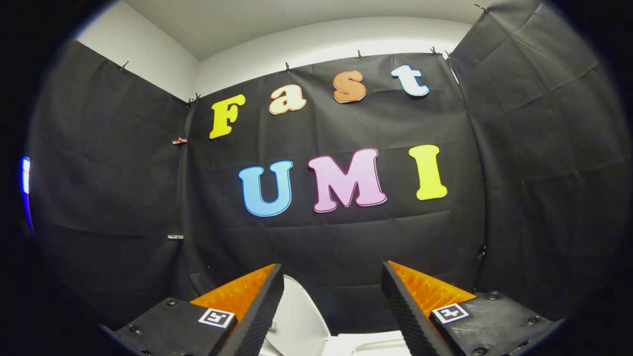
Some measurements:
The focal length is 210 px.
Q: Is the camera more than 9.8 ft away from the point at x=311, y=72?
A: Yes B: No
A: B
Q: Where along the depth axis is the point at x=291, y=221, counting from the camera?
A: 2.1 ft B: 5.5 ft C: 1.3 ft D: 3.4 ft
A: D
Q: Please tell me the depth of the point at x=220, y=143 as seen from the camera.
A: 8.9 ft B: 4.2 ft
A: B
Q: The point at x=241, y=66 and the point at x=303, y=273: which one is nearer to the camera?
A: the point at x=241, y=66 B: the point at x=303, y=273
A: B
